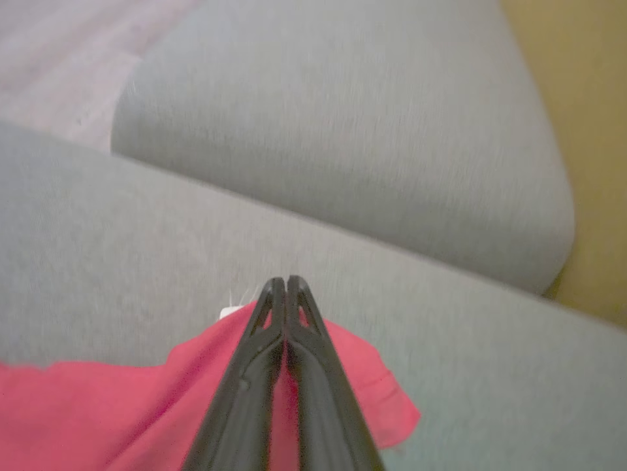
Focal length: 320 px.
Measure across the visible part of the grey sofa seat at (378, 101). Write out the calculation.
Physical size ≈ 52.1 cm
Edges: (170, 32), (562, 163)
Apparent size = sqrt((562 - 170)^2 + (163 - 32)^2) = 413 px
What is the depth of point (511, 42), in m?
0.597
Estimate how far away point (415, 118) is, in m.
0.360
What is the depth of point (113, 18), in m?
1.103
